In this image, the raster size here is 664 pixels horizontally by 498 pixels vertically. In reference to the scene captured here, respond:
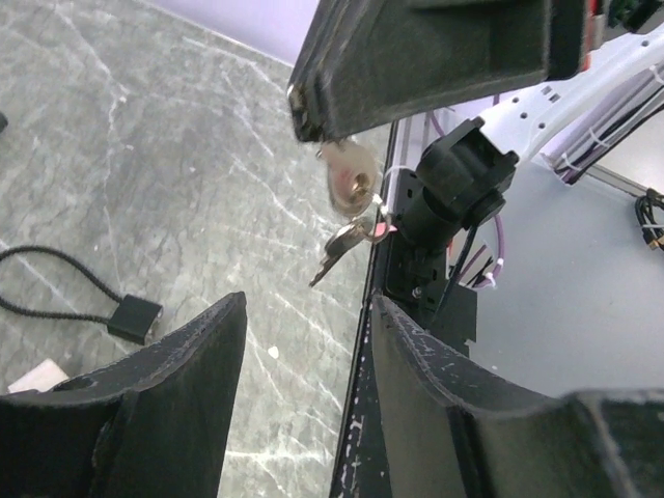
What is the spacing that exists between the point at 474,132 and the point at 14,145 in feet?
1.433

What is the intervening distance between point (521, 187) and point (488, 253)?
0.569 ft

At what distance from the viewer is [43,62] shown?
490 millimetres

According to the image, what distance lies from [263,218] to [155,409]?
408 mm

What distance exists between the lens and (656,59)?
396 millimetres

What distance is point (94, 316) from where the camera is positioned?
35.2cm

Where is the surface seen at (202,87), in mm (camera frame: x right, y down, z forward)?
(-161, -201, 556)

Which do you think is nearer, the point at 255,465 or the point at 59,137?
the point at 255,465

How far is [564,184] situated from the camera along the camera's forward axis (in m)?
0.722

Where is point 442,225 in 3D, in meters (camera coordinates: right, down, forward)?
(0.117, -0.025, 0.475)

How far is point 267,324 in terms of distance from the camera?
0.407m

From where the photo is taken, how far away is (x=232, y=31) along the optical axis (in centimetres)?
67.0

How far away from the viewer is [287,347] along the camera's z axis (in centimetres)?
40.2

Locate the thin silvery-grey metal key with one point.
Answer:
(337, 246)

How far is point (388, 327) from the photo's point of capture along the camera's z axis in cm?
11.2

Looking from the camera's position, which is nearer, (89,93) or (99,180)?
(99,180)

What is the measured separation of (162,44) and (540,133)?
0.471 metres

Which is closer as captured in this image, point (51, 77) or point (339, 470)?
point (339, 470)
